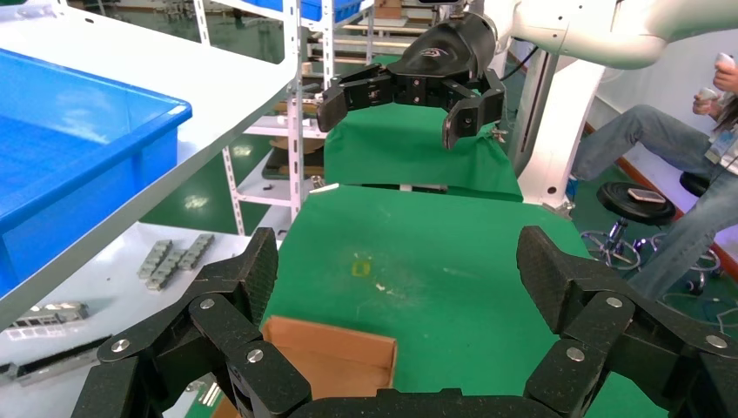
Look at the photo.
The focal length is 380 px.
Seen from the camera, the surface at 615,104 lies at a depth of 124 in.
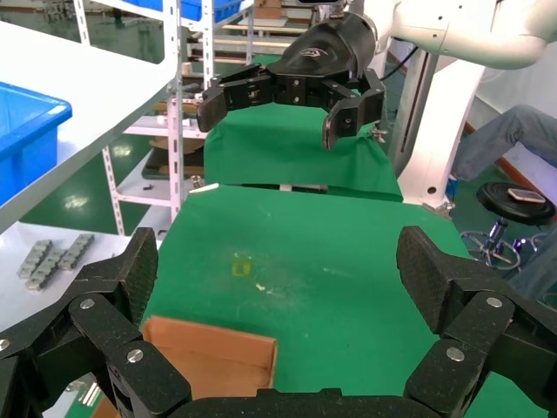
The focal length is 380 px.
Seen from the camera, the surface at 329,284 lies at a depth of 26 in.
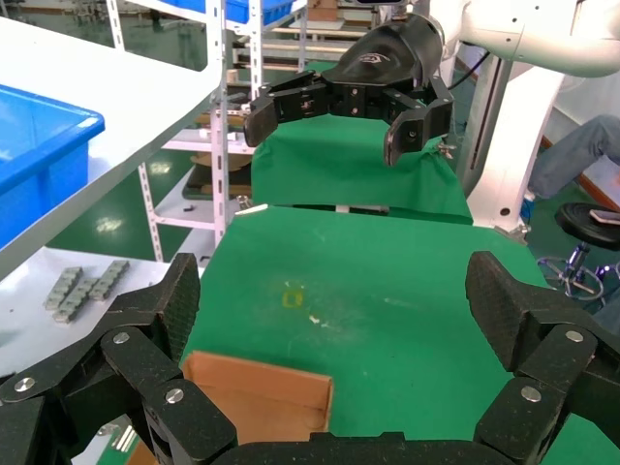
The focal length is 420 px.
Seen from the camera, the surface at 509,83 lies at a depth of 66 in.
